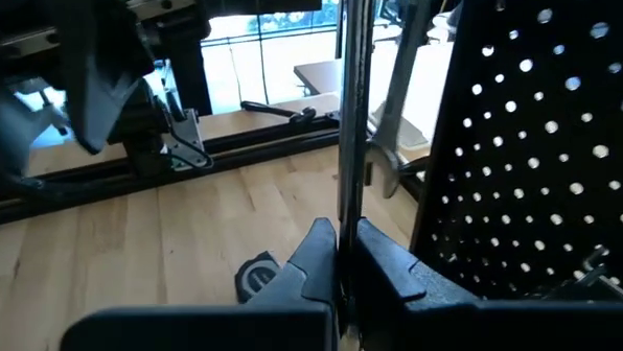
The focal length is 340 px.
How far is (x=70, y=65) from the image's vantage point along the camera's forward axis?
0.149 m

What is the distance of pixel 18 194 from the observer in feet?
1.486

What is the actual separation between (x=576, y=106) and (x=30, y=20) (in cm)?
28.0

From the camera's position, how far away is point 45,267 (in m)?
0.417

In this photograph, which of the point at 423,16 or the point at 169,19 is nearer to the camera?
the point at 423,16

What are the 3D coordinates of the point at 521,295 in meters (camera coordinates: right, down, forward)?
(0.149, 0.085, 0.239)

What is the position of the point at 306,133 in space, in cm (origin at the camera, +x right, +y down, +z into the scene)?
(-0.9, -7.8, 62.9)

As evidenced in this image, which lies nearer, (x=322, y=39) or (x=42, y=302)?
(x=42, y=302)

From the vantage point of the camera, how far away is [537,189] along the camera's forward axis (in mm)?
205

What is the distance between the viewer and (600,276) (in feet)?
0.613

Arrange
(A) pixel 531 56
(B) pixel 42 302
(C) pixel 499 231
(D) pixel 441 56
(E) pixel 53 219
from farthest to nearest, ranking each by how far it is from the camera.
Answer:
(D) pixel 441 56, (E) pixel 53 219, (B) pixel 42 302, (C) pixel 499 231, (A) pixel 531 56

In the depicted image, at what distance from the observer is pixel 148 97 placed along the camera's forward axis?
45.3 centimetres

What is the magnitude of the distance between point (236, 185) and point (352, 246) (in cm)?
46.3

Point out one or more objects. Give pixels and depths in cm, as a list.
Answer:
- wrench [352, 101]: 7.2 cm

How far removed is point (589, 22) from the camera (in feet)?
0.503

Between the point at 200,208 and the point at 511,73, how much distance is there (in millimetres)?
425

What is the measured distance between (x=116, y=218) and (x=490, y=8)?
19.75 inches

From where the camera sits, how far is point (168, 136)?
565mm
